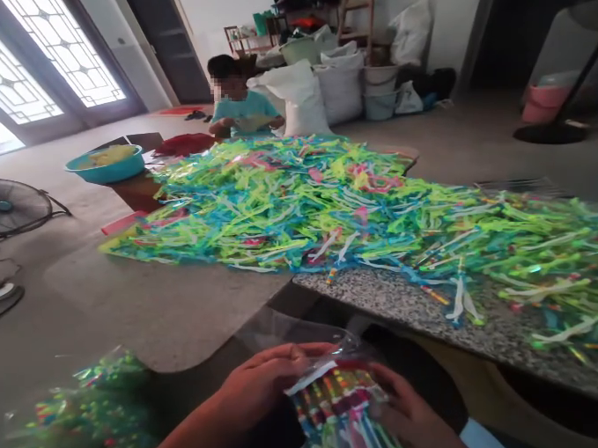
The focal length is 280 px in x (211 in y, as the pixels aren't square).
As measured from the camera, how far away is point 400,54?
280.6 cm

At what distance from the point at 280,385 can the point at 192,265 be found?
450 millimetres

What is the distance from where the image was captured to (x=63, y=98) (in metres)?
4.327

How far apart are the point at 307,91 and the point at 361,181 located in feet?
7.264

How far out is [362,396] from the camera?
294 millimetres

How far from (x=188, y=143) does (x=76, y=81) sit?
4584 mm

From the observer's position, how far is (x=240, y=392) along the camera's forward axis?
0.283 meters

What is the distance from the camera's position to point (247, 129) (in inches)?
63.35

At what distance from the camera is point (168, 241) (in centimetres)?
73.0

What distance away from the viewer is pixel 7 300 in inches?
55.98

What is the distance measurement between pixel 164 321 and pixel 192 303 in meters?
0.067

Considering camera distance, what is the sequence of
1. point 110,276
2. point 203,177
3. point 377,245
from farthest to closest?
point 203,177, point 110,276, point 377,245

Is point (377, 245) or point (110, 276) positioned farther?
point (110, 276)

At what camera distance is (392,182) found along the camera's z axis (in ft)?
2.605

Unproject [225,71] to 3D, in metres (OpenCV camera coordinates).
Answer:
(-0.384, -1.053, 1.531)

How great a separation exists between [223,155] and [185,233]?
0.446 metres

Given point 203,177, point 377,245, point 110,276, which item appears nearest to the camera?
point 377,245

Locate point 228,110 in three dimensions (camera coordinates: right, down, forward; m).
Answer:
(-0.420, -0.896, 1.727)

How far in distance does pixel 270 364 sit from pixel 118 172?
122.3 centimetres

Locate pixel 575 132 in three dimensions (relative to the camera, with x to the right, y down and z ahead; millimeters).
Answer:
(1978, -864, 2039)

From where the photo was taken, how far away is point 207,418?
27.8 centimetres
